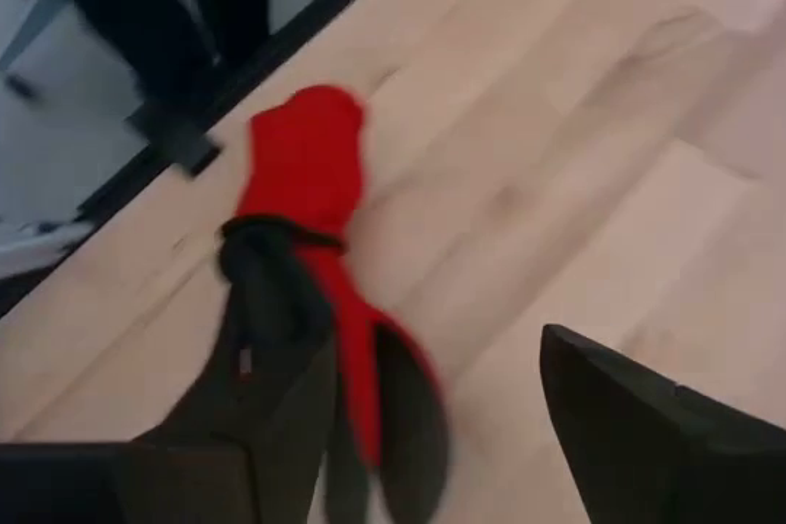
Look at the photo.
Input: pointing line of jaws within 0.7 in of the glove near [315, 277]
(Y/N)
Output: N
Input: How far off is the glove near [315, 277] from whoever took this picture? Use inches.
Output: 7.0
